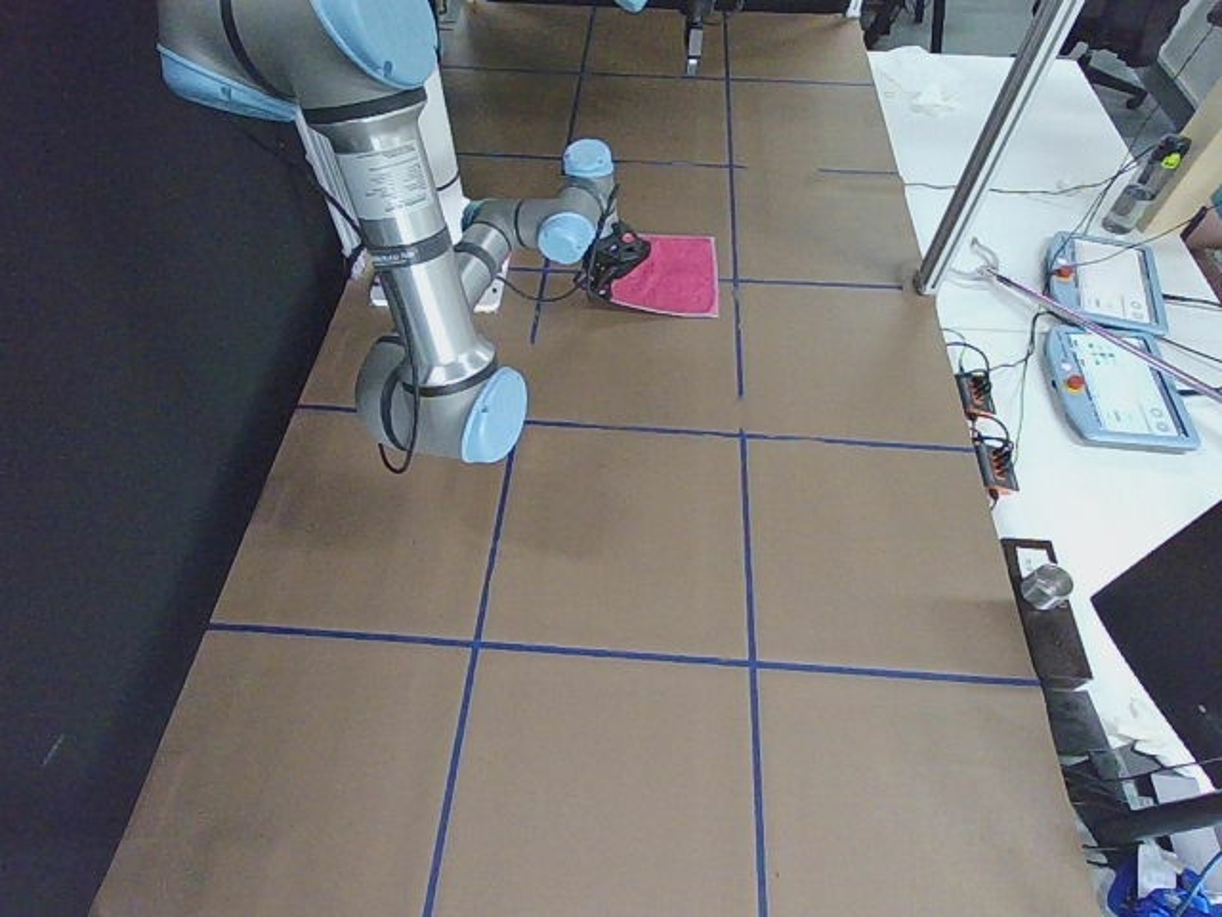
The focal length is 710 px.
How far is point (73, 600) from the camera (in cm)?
88.2
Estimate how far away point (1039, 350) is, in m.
1.481
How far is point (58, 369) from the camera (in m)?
0.810
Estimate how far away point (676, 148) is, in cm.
174.0
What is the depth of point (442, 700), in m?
0.978
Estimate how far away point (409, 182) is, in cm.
68.3
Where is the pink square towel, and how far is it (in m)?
(680, 274), 1.463 m
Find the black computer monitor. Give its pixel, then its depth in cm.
(1167, 608), 87.7 cm
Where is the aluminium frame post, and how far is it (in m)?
(1053, 31), 1.015 m
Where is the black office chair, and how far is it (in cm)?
(1119, 41), 302.2 cm
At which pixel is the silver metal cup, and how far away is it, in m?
(1049, 585), 1.087 m
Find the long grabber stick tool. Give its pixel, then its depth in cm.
(993, 268), 161.7 cm
